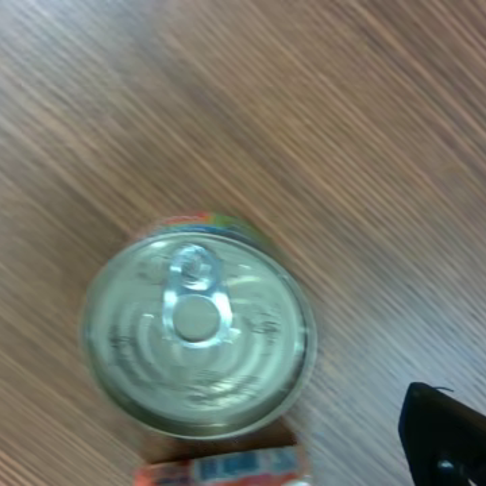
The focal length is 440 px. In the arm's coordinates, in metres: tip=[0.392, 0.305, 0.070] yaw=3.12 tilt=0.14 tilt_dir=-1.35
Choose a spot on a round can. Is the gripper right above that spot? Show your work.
Round can: pixel (199, 332)
Spot straight below the gripper: (195, 305)
Offset right in the image: about 0.001 m
Offset up in the image: about -0.010 m
Image right, in the arm's axes = (cos(yaw), sin(yaw)) = (cos(3.12), sin(3.12)) = (-1.000, 0.022)
Image up, in the arm's axes = (-sin(yaw), cos(yaw)) = (-0.022, -1.000)
Move = offset right * image right + offset up * image up = 0.001 * (-1.000, 0.022) + (-0.010) * (-0.022, -1.000) = (-0.001, 0.010) m
Target = tip + move = (0.392, 0.305) + (-0.001, 0.010) = (0.391, 0.315) m
Distance to move = sqrt((-0.001)^2 + 0.010^2) = 0.010 m
Lined up (within 0.02 m)? 0.010 < 0.02, so yes
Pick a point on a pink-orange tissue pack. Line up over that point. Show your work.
Pink-orange tissue pack: pixel (265, 466)
Spot straight below the gripper: (195, 305)
Offset right in the image: about 0.029 m
Offset up in the image: about -0.078 m
Image right, in the arm's axes = (cos(yaw), sin(yaw)) = (cos(3.12), sin(3.12)) = (-1.000, 0.022)
Image up, in the arm's axes = (-sin(yaw), cos(yaw)) = (-0.022, -1.000)
Move = offset right * image right + offset up * image up = 0.029 * (-1.000, 0.022) + (-0.078) * (-0.022, -1.000) = (-0.027, 0.079) m
Target = tip + move = (0.392, 0.305) + (-0.027, 0.079) = (0.365, 0.384) m
Distance to move = sqrt((-0.027)^2 + 0.079^2) = 0.083 m
Lined up already (within 0.02 m)? 0.083 >= 0.02, so no
